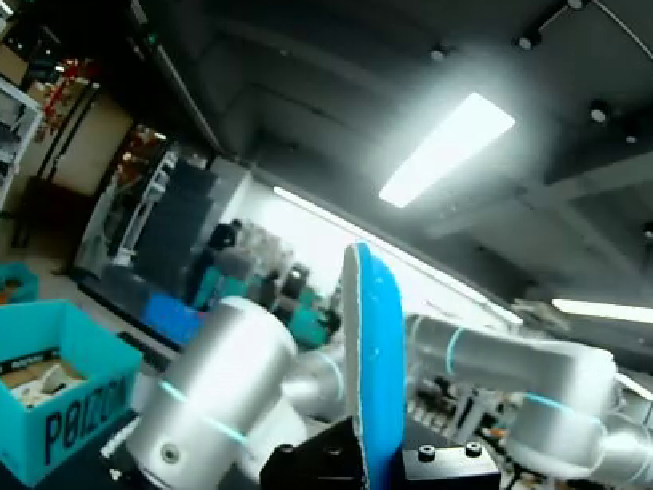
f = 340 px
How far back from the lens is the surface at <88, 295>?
Maybe 53.8 in.
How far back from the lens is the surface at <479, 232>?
Maybe 158.3 in.
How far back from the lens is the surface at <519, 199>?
Maybe 102.5 in.
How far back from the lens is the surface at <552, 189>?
Maybe 87.2 in.
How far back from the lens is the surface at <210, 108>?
Maybe 152.3 in.
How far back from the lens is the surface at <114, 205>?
Maybe 148.2 in.
